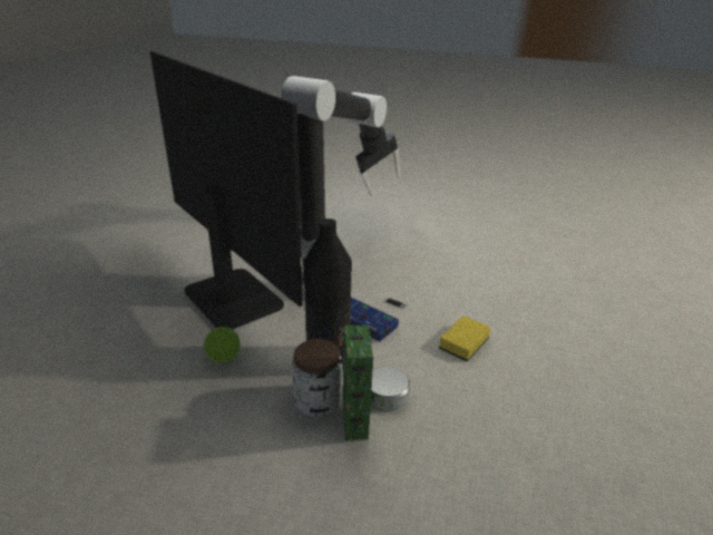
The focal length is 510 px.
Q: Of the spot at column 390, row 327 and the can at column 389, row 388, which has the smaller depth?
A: The can at column 389, row 388.
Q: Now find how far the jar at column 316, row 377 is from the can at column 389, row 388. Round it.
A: Approx. 15 cm.
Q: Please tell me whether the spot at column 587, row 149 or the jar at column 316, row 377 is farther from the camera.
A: The spot at column 587, row 149.
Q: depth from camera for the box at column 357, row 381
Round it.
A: Approx. 80 cm.
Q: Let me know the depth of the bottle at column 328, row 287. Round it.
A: Approx. 91 cm.
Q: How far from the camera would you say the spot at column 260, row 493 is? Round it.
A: Approx. 78 cm.
